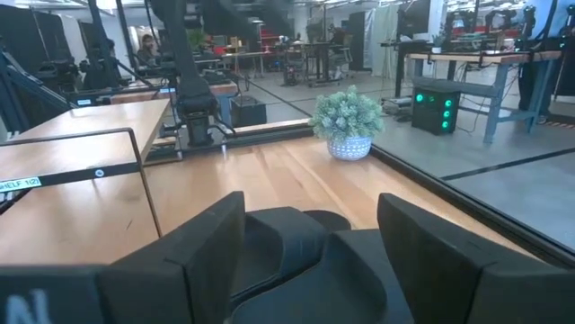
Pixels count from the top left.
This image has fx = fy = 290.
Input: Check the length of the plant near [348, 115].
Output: End to end, the plant near [348, 115] spans about 14.3 centimeters.
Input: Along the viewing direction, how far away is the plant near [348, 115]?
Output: The depth of the plant near [348, 115] is 57.2 centimeters.
